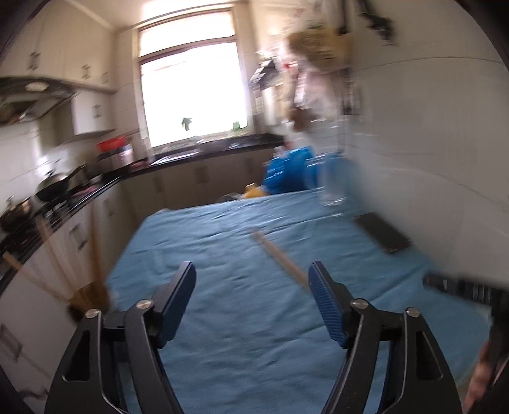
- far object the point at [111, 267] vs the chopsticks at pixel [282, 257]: The point at [111, 267]
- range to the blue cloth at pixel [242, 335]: 23.6 centimetres
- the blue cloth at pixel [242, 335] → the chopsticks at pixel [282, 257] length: 18.2 centimetres
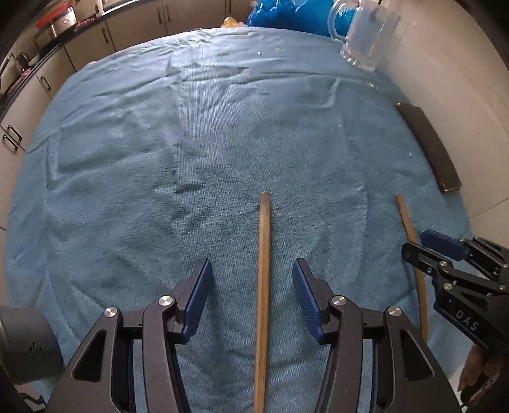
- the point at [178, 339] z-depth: 6.3 centimetres
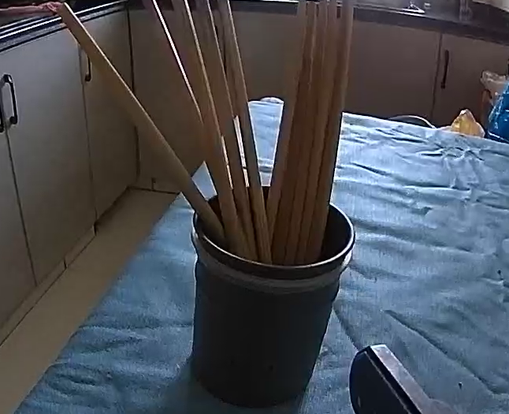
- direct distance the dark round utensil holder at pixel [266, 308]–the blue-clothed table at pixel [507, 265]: 29.4 centimetres
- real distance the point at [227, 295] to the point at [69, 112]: 125.6 centimetres
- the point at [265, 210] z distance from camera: 26.8 centimetres
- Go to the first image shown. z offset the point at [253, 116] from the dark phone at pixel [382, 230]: 142.3 centimetres
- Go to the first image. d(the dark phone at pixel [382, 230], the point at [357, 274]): 16.4 centimetres
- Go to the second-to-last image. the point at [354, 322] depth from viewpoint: 6.1 centimetres
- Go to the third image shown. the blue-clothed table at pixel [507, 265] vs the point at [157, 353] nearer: The point at [157, 353]
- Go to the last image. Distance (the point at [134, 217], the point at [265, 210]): 154.5 centimetres
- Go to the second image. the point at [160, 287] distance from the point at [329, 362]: 11.3 centimetres
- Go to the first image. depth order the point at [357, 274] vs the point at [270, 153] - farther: The point at [270, 153]
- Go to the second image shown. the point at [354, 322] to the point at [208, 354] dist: 9.8 centimetres
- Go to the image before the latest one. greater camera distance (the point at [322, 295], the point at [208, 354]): The point at [208, 354]
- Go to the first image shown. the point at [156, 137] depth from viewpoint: 189.4 centimetres
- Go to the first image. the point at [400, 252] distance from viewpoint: 32.7 centimetres
